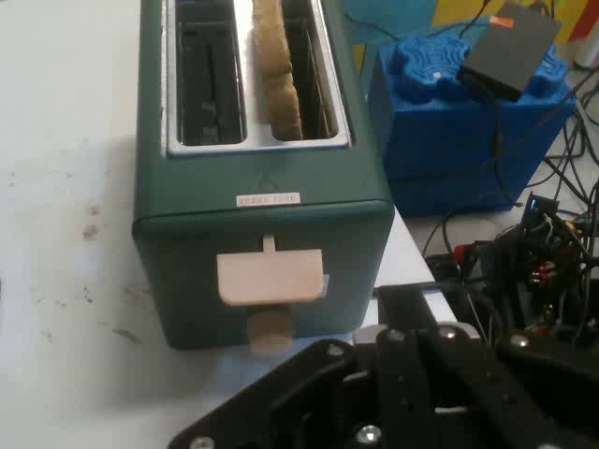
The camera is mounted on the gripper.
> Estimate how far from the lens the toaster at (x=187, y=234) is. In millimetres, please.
About 267 millimetres.
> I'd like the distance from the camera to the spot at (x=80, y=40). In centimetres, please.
Depth: 57.1 centimetres.
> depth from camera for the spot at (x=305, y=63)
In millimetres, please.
I'd estimate 372 millimetres.
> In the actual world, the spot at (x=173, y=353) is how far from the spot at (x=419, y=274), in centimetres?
They're about 19.3 centimetres apart.
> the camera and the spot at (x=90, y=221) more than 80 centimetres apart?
No
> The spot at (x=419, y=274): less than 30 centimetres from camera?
No
